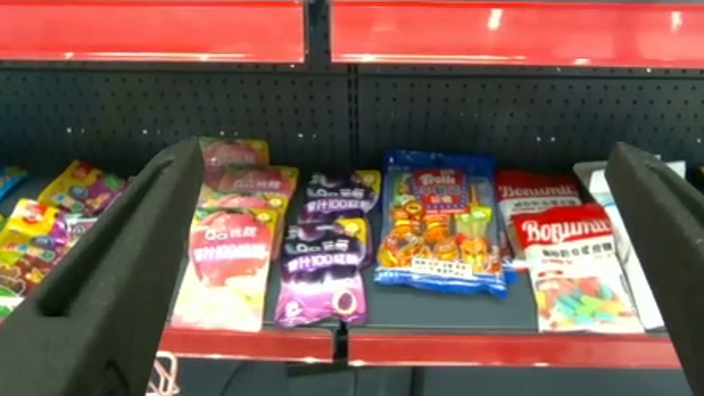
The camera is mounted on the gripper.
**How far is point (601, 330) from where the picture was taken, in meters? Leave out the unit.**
0.595

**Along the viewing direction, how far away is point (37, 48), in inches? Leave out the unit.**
13.9

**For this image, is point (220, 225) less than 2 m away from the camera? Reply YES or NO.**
YES

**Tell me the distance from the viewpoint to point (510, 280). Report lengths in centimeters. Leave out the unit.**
64.6

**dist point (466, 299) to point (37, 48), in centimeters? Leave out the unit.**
50.4

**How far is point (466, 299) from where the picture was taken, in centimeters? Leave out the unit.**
63.0

